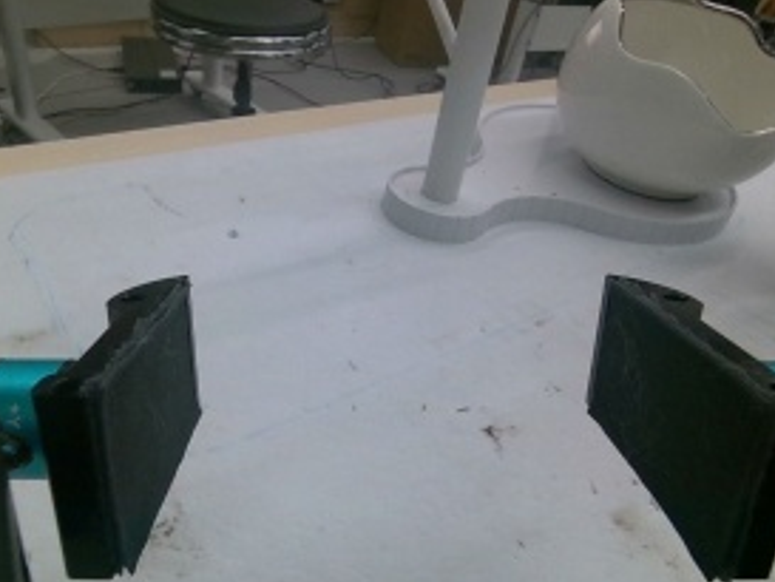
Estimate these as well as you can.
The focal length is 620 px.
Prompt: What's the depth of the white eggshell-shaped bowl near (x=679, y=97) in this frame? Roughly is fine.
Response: It's 12 in away.

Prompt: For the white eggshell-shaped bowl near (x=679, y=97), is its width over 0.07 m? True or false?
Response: true

